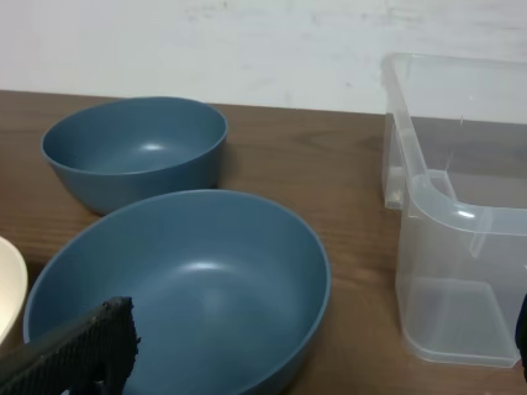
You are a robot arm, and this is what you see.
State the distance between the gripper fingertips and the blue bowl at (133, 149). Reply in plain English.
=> The gap between the jaw tips and the blue bowl at (133, 149) is about 42.8 centimeters.
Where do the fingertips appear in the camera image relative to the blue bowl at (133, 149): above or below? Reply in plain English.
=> In the camera image, the fingertips are below the blue bowl at (133, 149).
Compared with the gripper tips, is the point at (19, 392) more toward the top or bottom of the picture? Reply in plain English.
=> The point at (19, 392) is nearer the bottom of the picture than the gripper tips.
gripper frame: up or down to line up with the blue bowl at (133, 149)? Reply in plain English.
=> In the gripper's frame, pointing straight at the blue bowl at (133, 149) requires the gripper to move down.
